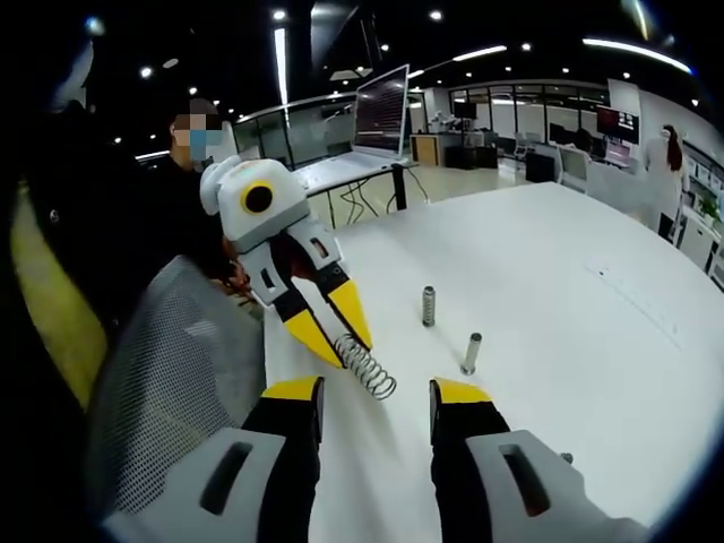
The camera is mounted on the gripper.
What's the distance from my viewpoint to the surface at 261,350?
32.3 centimetres
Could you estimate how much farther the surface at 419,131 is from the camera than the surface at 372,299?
474.2 centimetres
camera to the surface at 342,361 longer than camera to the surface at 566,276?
nope
